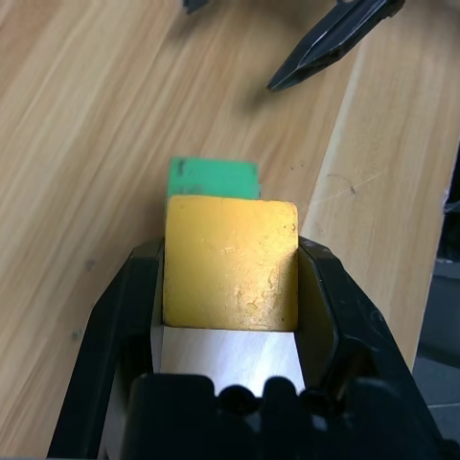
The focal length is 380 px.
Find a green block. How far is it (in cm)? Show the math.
Location: (193, 176)
Edge pixels: (169, 177), (258, 178)
Apparent size = √((258 - 169)² + (178 - 177)²) = 89 px
Physical size ≈ 3.8 cm
Distance from the camera = focal length × physical size / apparent size = 380 × 3.8 / 89 = 16.2 cm
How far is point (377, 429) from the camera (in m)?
0.058
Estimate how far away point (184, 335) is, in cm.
22.1
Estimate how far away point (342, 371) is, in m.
0.081
